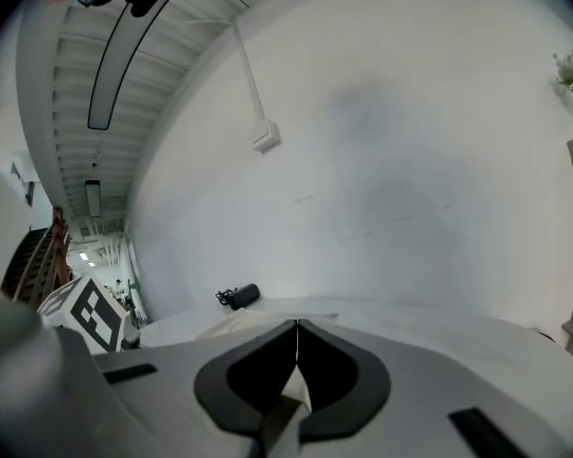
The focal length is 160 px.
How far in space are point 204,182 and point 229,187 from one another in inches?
8.37

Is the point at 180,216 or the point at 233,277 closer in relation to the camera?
the point at 233,277

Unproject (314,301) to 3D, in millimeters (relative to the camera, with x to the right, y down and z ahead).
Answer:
(89, 233, 479)

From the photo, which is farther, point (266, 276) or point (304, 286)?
point (266, 276)

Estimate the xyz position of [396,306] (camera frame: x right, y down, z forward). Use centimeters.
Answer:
(29.8, 21.0, 35.1)

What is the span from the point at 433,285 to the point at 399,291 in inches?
3.61

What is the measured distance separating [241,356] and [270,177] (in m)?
0.54

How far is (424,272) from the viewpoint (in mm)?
315

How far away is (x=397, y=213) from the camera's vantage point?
34.8cm

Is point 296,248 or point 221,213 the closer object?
point 296,248

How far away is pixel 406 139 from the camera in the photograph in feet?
1.03

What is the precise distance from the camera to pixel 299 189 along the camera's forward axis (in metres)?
0.49

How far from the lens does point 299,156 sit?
0.48 metres

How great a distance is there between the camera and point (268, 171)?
0.55m

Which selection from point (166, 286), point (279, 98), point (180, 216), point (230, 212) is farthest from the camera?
point (166, 286)

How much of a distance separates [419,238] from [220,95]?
1037 mm

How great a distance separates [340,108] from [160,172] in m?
1.42

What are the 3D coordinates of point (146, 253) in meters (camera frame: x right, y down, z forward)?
(-1.739, 0.285, 1.639)

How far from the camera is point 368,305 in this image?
1.275 feet

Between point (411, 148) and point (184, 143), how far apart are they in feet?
3.84

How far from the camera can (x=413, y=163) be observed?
31.5 centimetres

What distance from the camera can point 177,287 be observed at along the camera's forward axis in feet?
3.75

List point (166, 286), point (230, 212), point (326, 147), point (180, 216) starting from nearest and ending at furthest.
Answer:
point (326, 147), point (230, 212), point (180, 216), point (166, 286)
